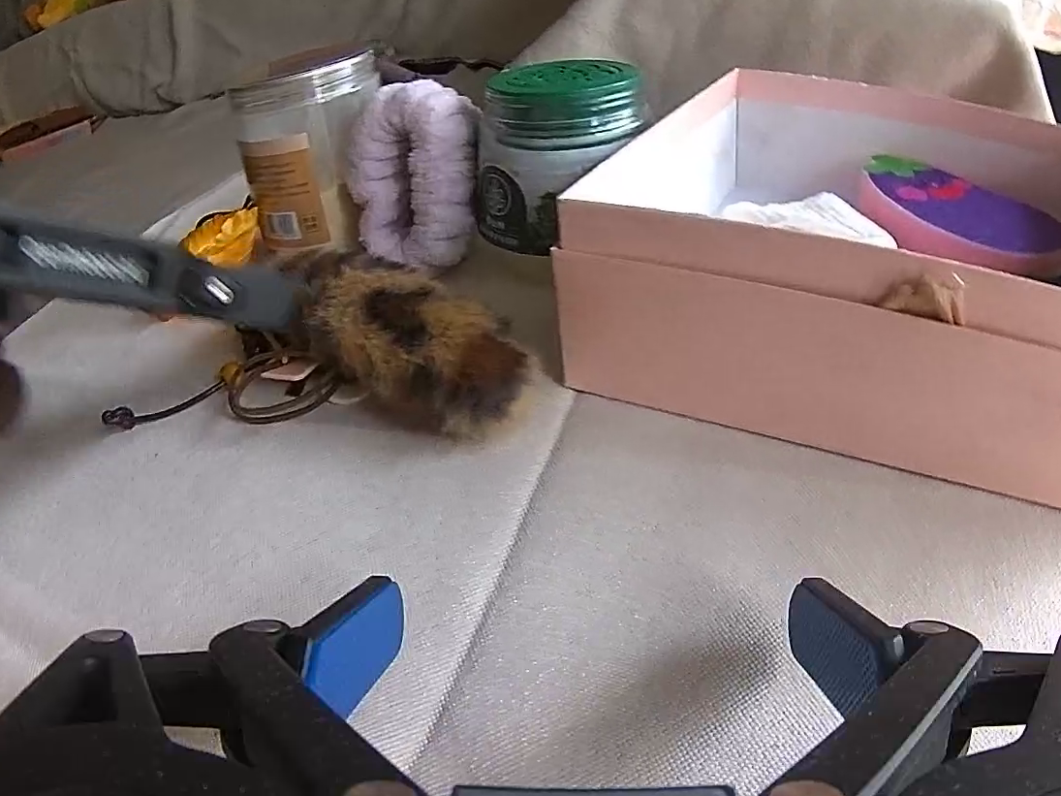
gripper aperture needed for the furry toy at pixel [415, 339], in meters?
Something like 0.04 meters.
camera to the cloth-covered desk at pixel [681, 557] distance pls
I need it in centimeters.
18 centimeters.
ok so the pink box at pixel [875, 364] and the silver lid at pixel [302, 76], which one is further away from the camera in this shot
The silver lid, I'd say.
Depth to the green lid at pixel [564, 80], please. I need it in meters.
The depth is 0.27 meters.
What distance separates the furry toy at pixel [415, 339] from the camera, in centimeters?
Its depth is about 21 centimeters.
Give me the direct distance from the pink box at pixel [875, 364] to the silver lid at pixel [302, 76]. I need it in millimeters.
About 252 millimeters, straight-line.
